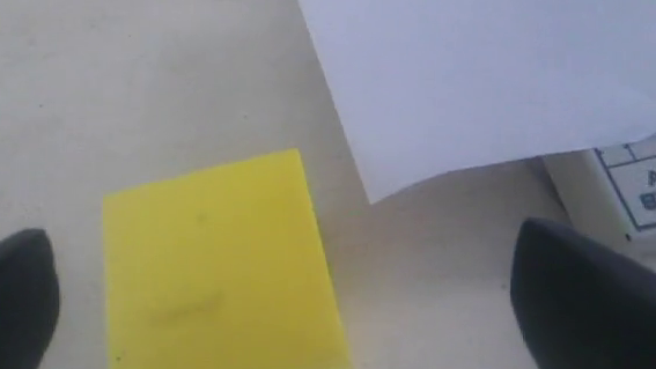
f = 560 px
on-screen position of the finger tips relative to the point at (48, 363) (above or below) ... above
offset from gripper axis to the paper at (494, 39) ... 7.8 cm to the right, 3.2 cm up
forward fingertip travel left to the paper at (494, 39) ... 9.4 cm
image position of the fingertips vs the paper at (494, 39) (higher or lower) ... lower
